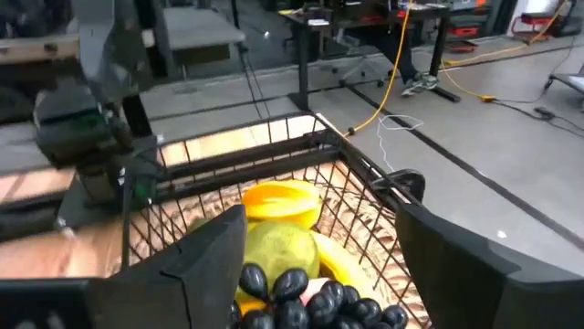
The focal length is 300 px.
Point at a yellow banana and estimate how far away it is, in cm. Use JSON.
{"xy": [277, 201], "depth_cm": 34.3}
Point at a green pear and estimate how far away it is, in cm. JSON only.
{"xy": [277, 249], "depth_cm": 26.0}
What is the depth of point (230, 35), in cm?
75.0
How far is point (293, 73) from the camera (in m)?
3.398
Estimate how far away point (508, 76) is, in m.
3.188
